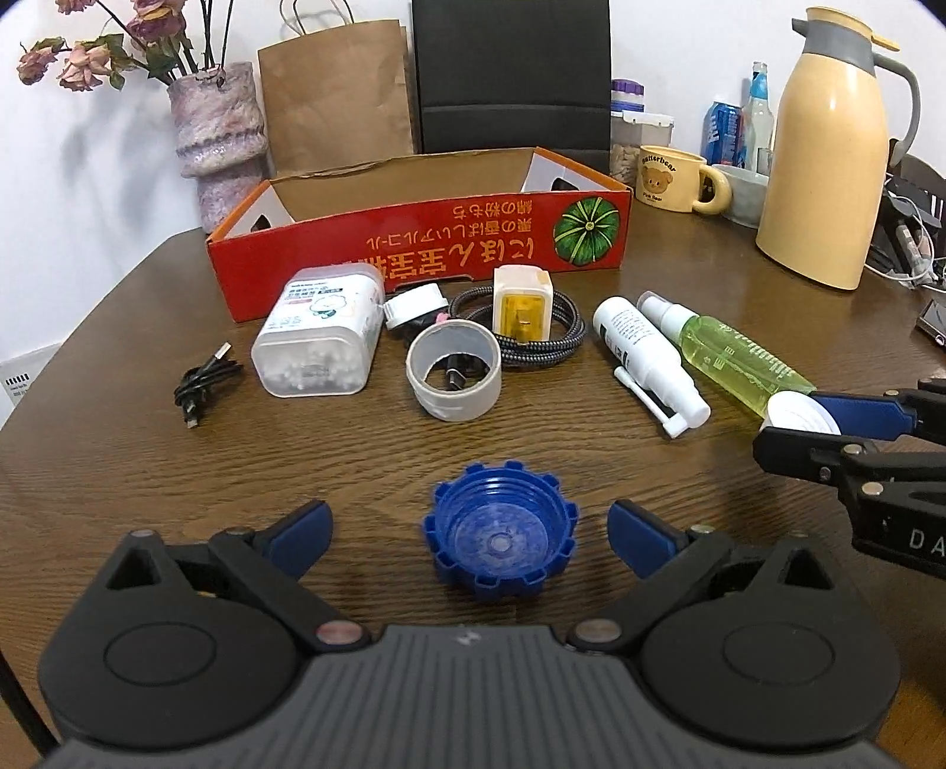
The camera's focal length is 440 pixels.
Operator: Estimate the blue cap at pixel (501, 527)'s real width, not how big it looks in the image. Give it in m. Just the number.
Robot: 0.054
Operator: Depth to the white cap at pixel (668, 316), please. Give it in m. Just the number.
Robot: 0.257
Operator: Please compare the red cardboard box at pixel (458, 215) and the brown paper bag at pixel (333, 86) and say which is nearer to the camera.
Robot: red cardboard box
